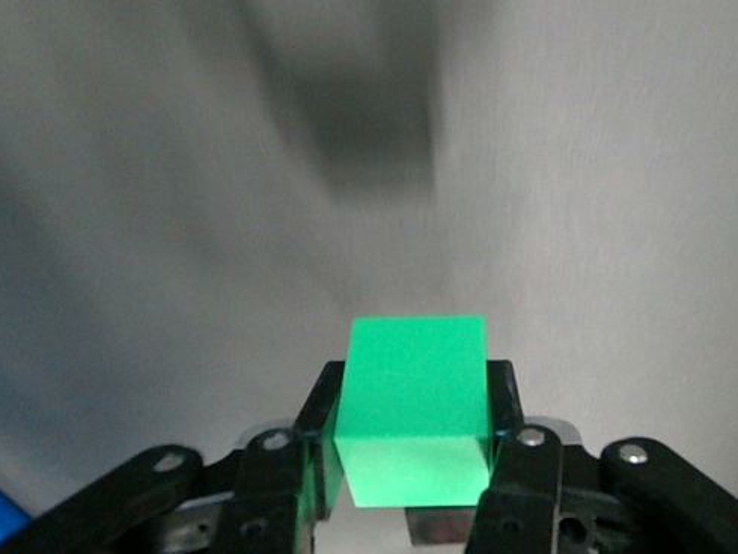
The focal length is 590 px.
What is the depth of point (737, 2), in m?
0.162
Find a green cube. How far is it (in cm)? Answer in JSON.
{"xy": [416, 413], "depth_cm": 12.8}
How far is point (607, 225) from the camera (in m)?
0.209
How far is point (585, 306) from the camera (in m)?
0.235
